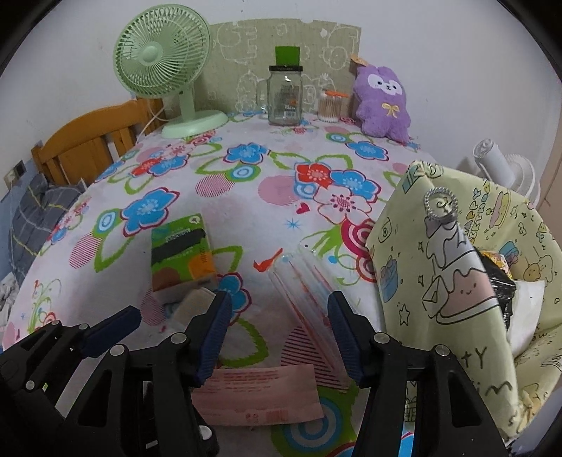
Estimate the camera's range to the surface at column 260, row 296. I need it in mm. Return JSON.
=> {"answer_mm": 159}
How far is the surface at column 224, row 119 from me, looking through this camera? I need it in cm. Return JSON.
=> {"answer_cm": 46.5}
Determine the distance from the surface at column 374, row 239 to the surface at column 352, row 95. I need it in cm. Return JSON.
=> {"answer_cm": 50.4}
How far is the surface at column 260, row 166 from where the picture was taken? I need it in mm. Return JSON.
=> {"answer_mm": 298}
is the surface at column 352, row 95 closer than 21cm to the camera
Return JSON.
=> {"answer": false}
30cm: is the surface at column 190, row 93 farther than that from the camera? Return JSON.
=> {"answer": true}
